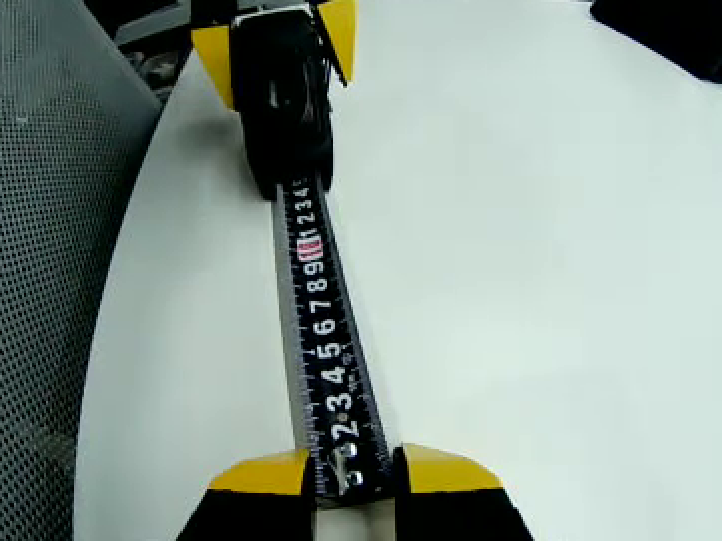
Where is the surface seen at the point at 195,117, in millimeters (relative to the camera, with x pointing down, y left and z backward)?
(-116, 125, -290)

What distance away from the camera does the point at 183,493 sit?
0.121m

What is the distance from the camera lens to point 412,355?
155 mm

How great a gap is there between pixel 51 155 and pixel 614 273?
0.998 feet

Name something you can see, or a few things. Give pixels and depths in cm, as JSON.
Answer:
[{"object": "black tape measure case", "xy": [281, 101], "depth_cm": 18.6}]

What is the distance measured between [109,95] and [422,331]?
27.4cm

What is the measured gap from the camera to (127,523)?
111mm

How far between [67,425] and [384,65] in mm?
345

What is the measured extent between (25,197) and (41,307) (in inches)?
2.32

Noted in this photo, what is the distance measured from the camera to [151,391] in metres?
0.146

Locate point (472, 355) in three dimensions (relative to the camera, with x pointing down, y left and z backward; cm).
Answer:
(3.2, -4.2, -15.3)

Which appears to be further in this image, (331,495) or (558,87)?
(558,87)

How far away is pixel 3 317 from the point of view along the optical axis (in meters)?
0.137

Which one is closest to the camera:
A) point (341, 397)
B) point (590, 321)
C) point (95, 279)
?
point (341, 397)

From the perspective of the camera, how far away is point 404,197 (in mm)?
214

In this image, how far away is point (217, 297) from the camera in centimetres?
17.6

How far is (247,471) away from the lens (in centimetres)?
8.9

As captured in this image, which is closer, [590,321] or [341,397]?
[341,397]
